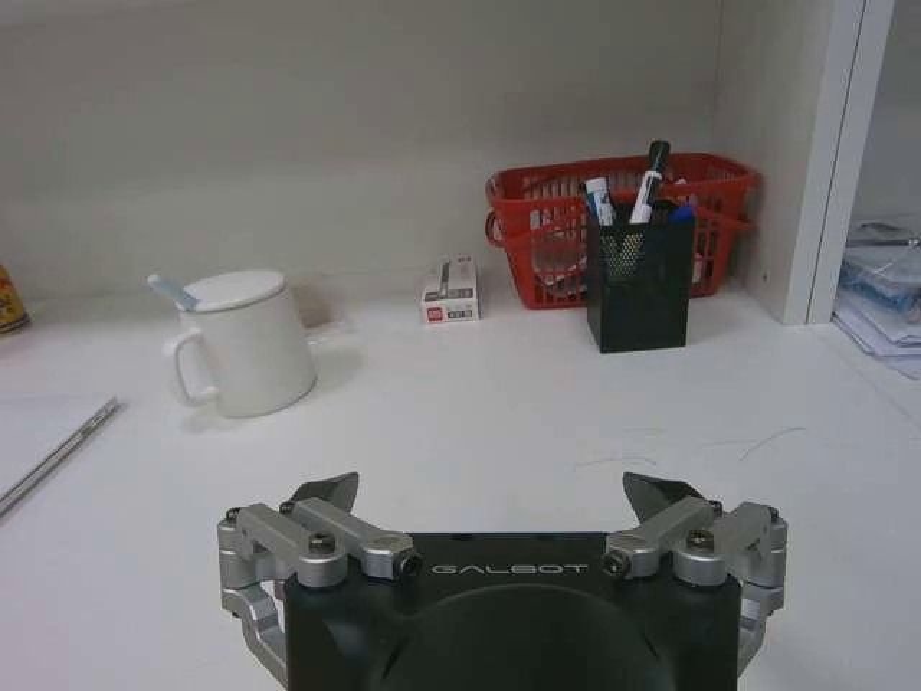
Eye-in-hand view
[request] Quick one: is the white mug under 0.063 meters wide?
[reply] No
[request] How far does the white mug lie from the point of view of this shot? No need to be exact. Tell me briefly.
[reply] Somewhere near 0.43 meters.
